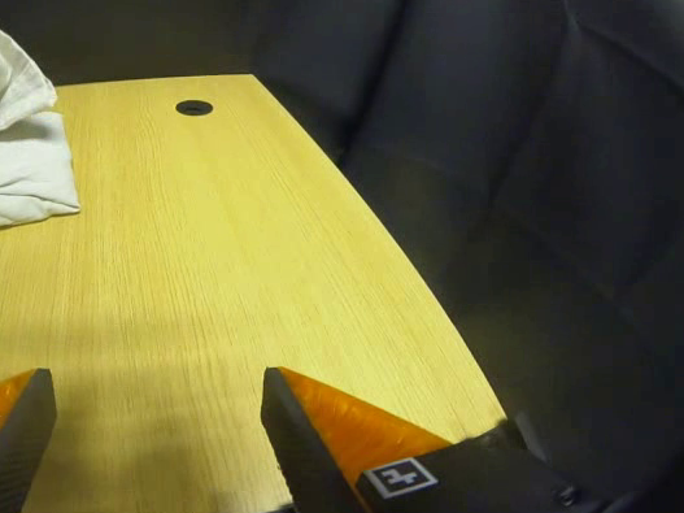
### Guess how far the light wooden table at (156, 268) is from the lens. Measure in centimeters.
30.6 centimeters

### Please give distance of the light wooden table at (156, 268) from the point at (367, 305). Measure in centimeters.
17.4 centimeters

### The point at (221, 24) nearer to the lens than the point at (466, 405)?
nope

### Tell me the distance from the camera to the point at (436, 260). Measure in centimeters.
79.9 centimeters

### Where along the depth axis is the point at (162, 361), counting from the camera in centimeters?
25.0 centimeters

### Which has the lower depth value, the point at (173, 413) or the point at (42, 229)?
the point at (173, 413)

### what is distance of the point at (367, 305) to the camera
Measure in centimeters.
33.6 centimeters

